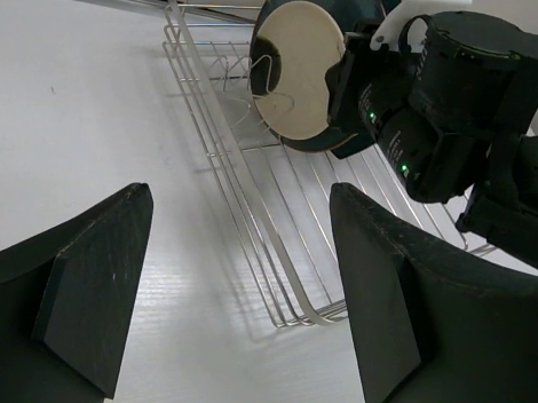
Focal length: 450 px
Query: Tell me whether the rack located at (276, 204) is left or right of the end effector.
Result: Right.
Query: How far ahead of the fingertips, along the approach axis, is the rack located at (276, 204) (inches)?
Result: About 7.6 inches.
